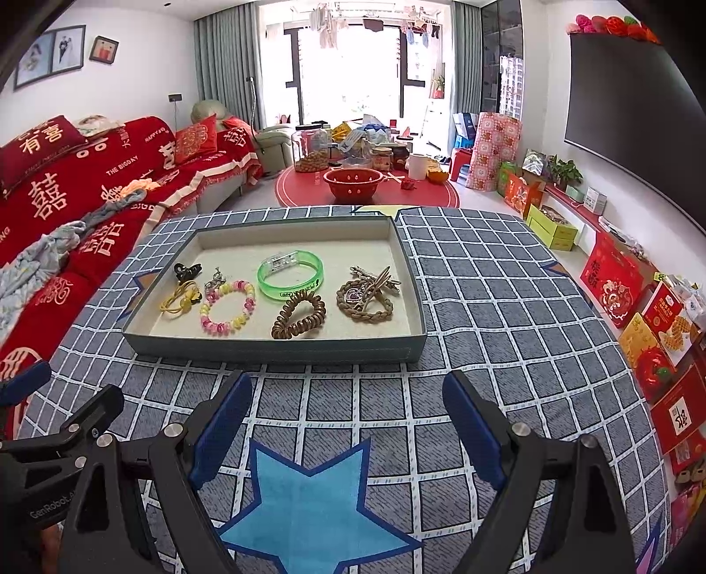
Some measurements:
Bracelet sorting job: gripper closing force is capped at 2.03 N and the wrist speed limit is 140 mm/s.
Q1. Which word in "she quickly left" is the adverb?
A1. "Quickly"

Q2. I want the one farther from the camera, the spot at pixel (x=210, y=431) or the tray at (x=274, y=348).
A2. tray at (x=274, y=348)

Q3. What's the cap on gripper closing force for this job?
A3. The gripper closing force is capped at 2.03 N.

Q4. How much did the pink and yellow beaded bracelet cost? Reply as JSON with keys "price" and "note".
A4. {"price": null, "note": "can't tell from the photo"}

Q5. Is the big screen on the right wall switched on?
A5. No, it looks off.

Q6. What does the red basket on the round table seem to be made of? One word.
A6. Plastic

